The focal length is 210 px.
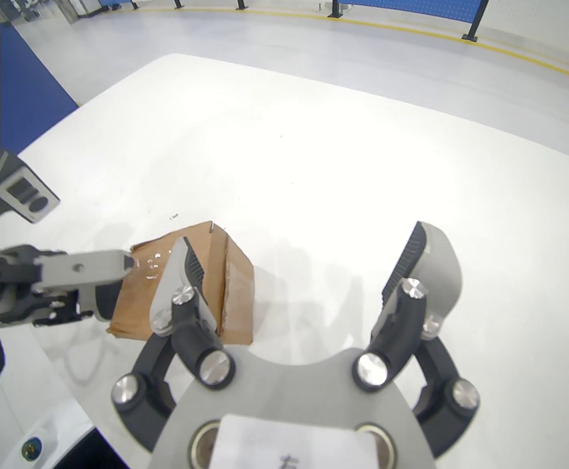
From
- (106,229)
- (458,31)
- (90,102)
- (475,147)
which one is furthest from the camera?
(458,31)

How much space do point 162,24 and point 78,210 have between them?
413.2cm

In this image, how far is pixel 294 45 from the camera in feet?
6.784

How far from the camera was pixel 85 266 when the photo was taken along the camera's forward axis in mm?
128

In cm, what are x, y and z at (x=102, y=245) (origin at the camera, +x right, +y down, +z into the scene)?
(-25.3, 2.7, 26.8)

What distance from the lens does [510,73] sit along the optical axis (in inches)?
63.48

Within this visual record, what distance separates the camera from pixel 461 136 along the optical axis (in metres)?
0.332

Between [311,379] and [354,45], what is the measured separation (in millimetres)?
2686

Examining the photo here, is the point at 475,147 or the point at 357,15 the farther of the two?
the point at 357,15

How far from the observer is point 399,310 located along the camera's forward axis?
0.072 metres

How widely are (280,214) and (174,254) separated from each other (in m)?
0.188

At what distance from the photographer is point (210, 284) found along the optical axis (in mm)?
136

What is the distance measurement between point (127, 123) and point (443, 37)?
9.665ft

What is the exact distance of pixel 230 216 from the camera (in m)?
0.280

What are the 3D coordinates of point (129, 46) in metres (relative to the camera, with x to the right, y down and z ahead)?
(-2.089, -2.291, 2.484)

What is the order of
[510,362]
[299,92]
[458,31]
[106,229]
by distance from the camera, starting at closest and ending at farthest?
[510,362] < [106,229] < [299,92] < [458,31]

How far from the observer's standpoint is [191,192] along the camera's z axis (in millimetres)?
306

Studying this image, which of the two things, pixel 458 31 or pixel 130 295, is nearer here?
pixel 130 295

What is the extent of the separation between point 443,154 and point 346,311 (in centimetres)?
27.8

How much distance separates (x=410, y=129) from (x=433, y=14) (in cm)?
285.8

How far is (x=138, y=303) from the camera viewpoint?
0.143 meters

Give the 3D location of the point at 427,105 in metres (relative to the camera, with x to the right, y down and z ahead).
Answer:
(0.935, -0.827, 1.439)
